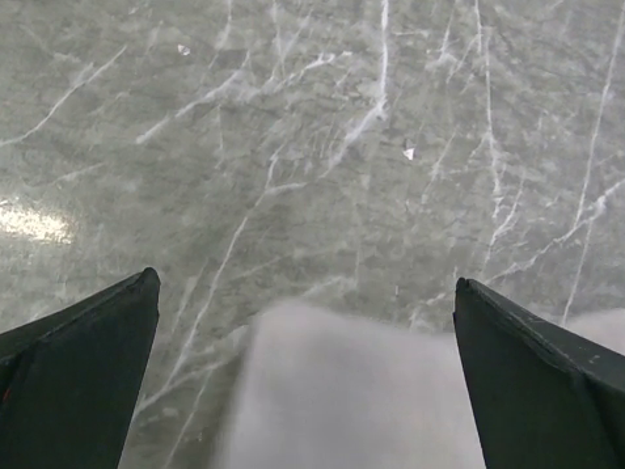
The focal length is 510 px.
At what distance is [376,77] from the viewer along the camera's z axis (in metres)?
0.380

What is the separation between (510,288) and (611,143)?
21.2 cm

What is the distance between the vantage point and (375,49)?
1.252 feet

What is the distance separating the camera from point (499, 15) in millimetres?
448

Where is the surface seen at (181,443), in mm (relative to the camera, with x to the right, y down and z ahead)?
(-74, 119, 294)

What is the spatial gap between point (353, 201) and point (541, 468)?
0.279m

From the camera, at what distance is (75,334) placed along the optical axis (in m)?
0.103

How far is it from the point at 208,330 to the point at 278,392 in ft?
0.197

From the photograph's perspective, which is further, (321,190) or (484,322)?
(321,190)

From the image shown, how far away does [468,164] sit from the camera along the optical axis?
0.413 meters

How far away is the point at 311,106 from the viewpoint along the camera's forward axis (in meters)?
0.352

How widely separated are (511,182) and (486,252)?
69 millimetres

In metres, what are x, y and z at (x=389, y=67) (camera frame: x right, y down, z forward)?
(0.059, -0.127, 0.387)

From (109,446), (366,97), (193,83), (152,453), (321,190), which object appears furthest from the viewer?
(366,97)

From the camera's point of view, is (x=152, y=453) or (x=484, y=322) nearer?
(x=484, y=322)

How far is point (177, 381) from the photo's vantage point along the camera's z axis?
29.7cm

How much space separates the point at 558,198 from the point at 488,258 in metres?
0.108

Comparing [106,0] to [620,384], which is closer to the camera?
[620,384]

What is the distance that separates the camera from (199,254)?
12.16 inches

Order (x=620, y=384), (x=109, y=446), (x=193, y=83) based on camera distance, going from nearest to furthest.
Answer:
(x=620, y=384), (x=109, y=446), (x=193, y=83)

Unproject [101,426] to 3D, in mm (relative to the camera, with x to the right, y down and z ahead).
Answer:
(-47, 43, 115)

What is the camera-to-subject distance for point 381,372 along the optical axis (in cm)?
35.8

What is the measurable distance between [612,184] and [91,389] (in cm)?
53.0
